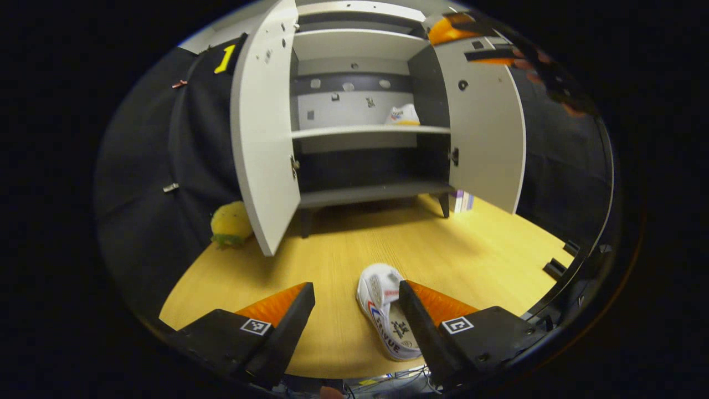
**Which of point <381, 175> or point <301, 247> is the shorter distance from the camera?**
point <301, 247>

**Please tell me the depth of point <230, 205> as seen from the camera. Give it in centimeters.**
about 50.0 centimeters

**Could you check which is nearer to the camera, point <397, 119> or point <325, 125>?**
point <397, 119>

